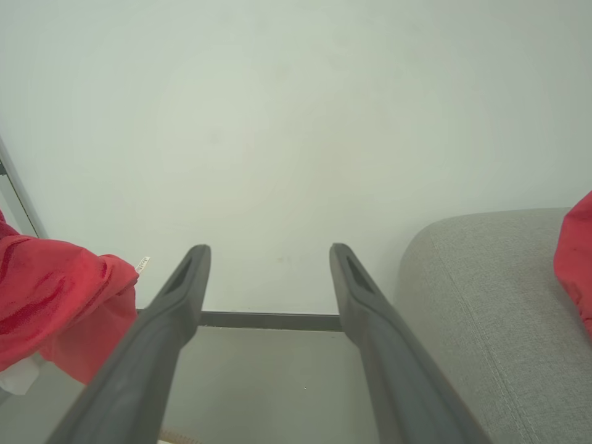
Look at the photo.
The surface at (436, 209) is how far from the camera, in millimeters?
587 millimeters
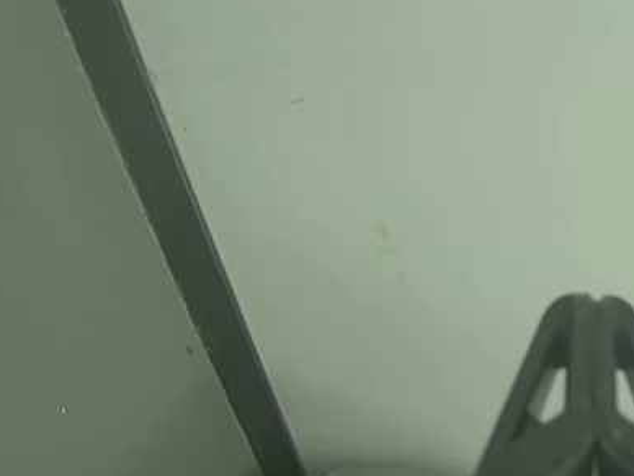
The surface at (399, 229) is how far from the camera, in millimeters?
714 millimeters
